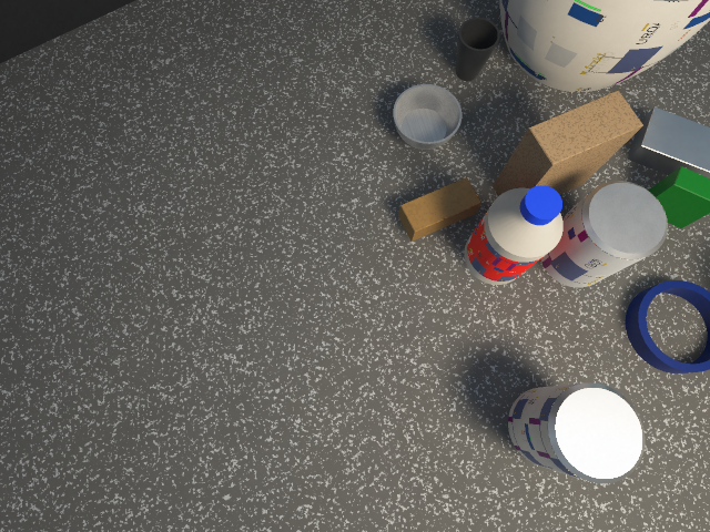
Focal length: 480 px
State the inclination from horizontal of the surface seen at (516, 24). around 78°
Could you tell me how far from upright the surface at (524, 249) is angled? around 36°
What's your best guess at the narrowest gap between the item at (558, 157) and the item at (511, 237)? around 1.6 centimeters
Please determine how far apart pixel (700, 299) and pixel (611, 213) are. around 17.0 centimeters
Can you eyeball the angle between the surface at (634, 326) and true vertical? around 1°
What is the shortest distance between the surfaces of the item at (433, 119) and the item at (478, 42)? around 4.1 centimeters
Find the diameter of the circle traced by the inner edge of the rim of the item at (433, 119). around 7.1 centimeters
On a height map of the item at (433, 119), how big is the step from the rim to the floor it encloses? around 2.9 centimeters
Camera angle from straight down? around 16°
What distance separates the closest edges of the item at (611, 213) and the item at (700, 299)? around 3.8 centimeters
